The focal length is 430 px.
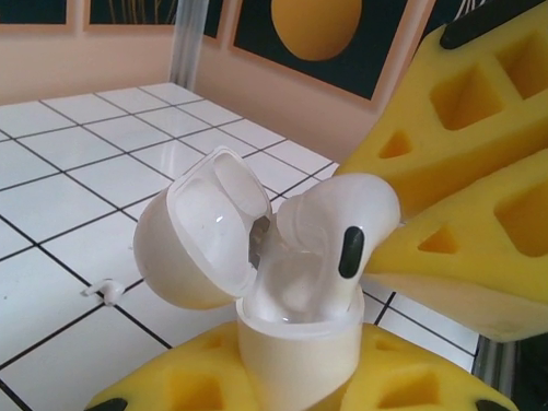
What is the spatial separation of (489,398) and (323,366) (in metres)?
0.027

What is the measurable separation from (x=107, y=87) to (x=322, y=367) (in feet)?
2.733

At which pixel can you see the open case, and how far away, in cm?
[293, 356], 6.9 cm

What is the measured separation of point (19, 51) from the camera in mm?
629

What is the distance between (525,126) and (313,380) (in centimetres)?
5.5

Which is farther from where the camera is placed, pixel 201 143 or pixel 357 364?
pixel 201 143

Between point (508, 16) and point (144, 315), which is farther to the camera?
point (144, 315)

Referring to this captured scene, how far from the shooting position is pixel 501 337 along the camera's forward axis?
84 millimetres

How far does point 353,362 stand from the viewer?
0.075 metres

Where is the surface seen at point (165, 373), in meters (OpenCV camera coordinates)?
(-0.019, 0.029, 0.076)

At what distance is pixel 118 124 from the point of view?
678 millimetres

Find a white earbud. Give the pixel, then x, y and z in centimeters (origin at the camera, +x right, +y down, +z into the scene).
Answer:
(334, 231), at (1.0, 0.4, 7.2)

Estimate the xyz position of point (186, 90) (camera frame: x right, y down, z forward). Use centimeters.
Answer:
(-18.0, -23.9, 89.0)

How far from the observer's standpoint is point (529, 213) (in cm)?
7.3

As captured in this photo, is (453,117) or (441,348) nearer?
(453,117)

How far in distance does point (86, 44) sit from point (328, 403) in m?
0.783

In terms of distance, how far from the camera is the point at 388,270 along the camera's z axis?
0.076 metres

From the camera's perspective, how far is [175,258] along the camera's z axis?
0.079 meters

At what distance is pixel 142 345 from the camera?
35.0cm
